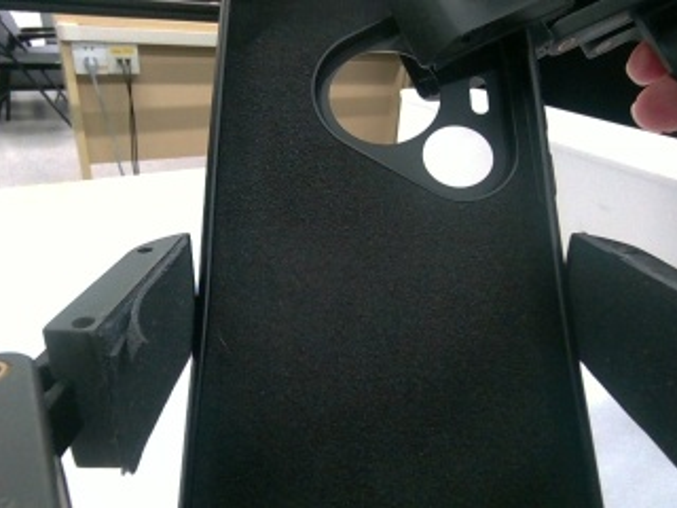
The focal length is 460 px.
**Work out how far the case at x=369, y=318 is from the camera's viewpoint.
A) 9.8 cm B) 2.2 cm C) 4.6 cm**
A

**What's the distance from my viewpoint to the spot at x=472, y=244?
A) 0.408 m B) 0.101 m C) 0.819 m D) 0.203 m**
B

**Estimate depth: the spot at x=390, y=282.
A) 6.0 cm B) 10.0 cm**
B

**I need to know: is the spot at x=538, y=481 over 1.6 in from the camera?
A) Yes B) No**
A

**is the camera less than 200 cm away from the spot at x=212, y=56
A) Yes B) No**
A

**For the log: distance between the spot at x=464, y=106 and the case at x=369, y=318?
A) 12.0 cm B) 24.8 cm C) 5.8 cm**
C

